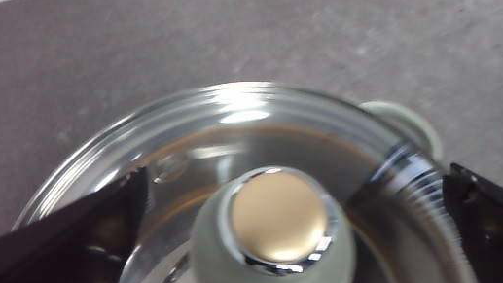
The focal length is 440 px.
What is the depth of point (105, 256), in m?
0.106
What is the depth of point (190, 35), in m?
0.530
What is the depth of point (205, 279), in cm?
18.2
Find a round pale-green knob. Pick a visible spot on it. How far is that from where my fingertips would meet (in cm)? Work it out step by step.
Where the fingertips would meet: pixel (297, 180), depth ≈ 13.3 cm
Round pale-green knob: pixel (273, 247), depth ≈ 17.1 cm
Ahead = object depth - fingertip depth = 17.1 - 13.3 = 3.8 cm
Right of the fingertips ≈ -0.9 cm
Down from the fingertips ≈ 3.4 cm
Straight-line distance = sqrt(ahead^2 + right^2 + down^2) = sqrt(3.8^2 + (-0.9)^2 + 3.4^2) = 5.2 cm
